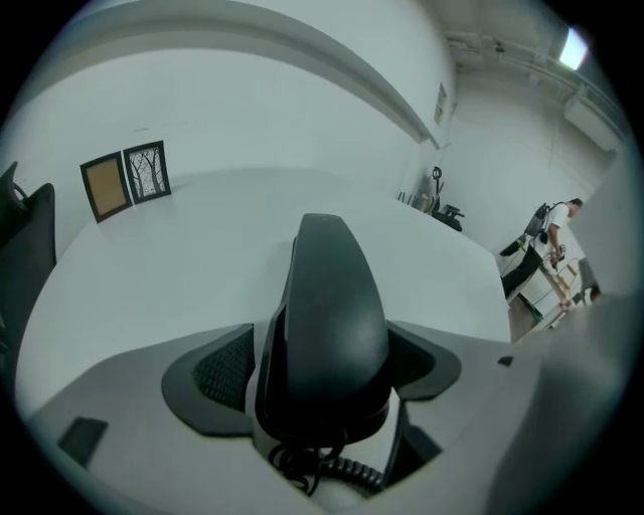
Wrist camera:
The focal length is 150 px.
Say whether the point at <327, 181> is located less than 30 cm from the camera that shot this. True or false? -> False.
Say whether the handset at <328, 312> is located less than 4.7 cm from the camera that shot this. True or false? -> False.
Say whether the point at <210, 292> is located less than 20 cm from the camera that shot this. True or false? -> True.
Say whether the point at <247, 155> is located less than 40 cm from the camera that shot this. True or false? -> False.
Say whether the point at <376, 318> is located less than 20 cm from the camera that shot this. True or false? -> True.
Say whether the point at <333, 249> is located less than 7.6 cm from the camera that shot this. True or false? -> False.
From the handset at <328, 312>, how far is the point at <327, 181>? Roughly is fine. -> roughly 58 cm
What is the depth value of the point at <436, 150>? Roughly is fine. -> Close to 169 cm.
